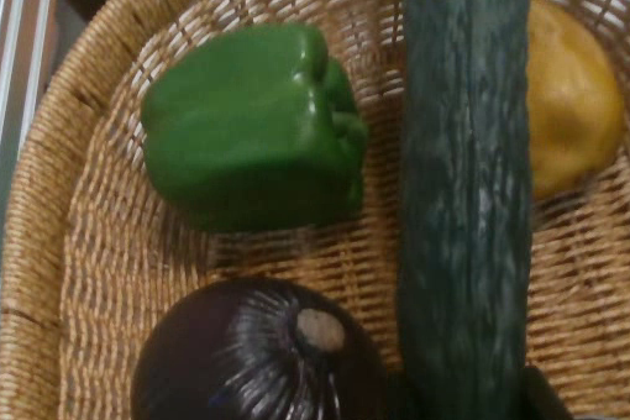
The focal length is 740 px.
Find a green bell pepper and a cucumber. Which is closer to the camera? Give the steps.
Green bell pepper: pixel (255, 147), depth ≈ 26.2 cm
Cucumber: pixel (466, 166), depth ≈ 16.1 cm
Depths: 16.1 < 26.2
Closer to the camera: cucumber
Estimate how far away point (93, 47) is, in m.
0.301
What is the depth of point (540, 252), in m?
0.273
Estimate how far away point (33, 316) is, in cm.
26.3
